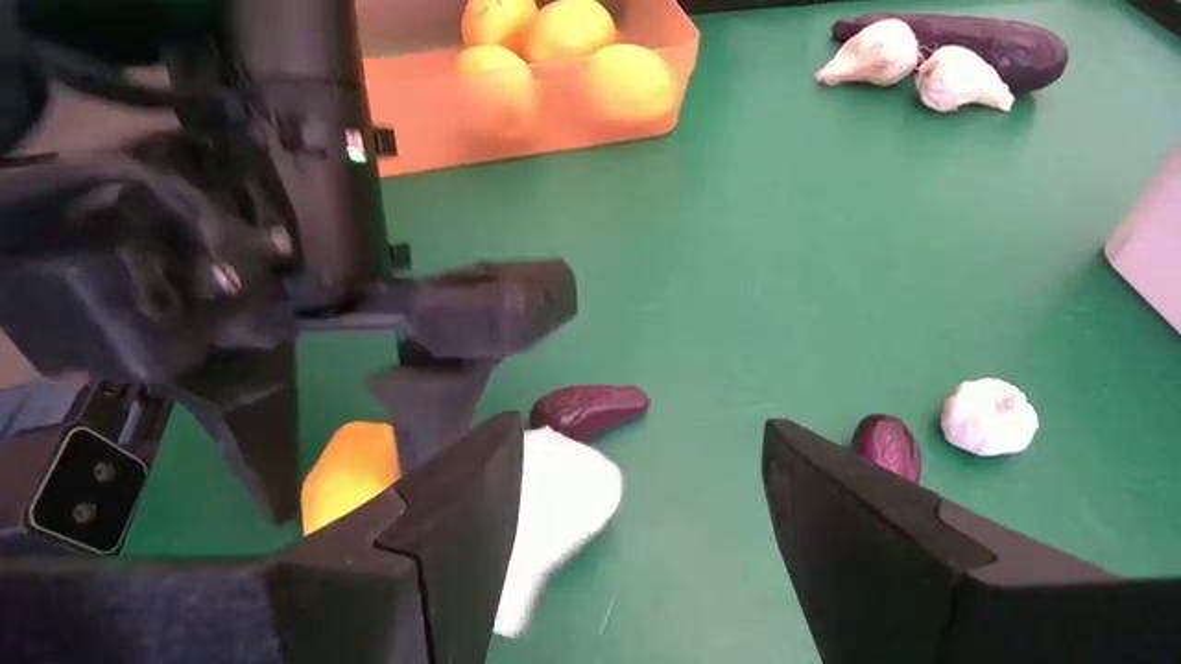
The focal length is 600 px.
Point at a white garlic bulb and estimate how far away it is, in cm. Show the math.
Location: (990, 415)
Edge pixels: (990, 379), (990, 456)
Apparent size = 456 − 379 = 77 px
Real size ≈ 3.3 cm
Distance from the camera = focal length × real size / apparent size = 600 × 3.3 / 77 = 25.7 cm
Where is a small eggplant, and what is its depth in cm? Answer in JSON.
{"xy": [882, 439], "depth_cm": 24.8}
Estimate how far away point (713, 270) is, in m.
0.34
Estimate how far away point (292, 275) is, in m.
0.18
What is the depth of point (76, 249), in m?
0.13
